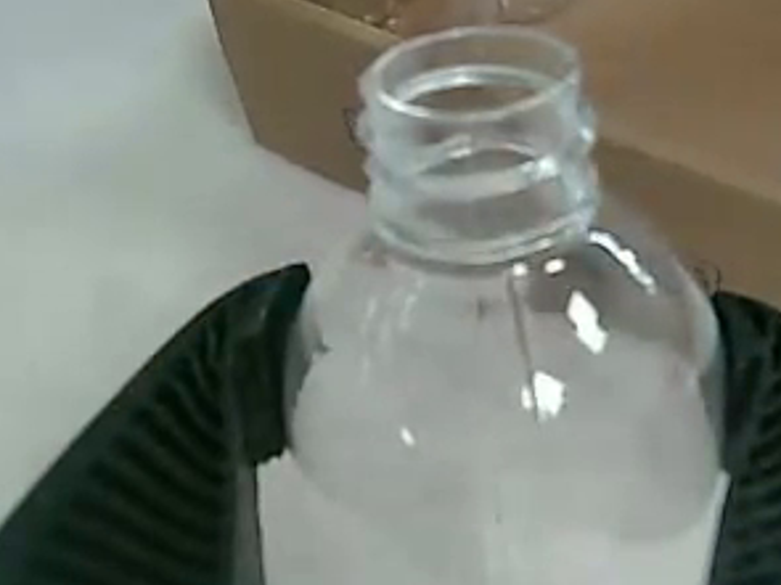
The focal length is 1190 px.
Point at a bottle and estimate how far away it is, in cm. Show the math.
Position in the image: (443, 345)
Edges: (289, 423), (716, 423)
Apparent span = 716 - 289 = 427 px
Real span ≈ 4.5 cm
Distance = focal length × real span / apparent span = 1190 × 4.5 / 427 = 12.5 cm
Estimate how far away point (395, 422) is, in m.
0.123
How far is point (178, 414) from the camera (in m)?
0.108
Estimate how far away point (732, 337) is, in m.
0.126
